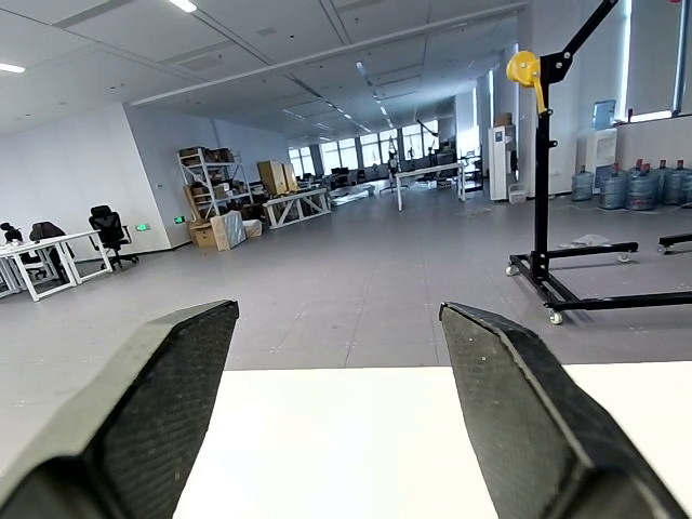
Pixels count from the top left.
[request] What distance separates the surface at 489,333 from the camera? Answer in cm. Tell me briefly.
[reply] The surface at 489,333 is at a depth of 7.2 cm.
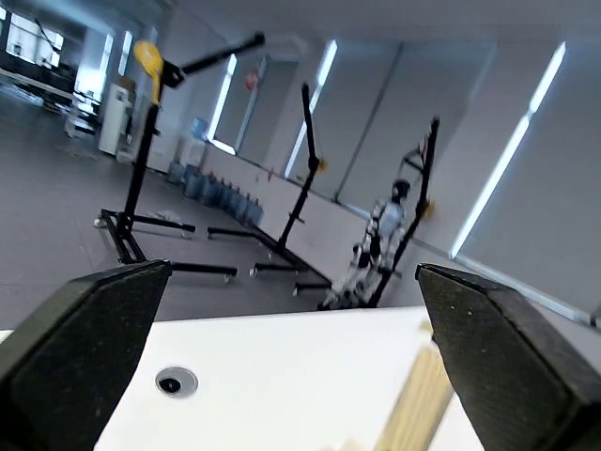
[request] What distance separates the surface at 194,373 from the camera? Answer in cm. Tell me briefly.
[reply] The surface at 194,373 is at a depth of 43.0 cm.
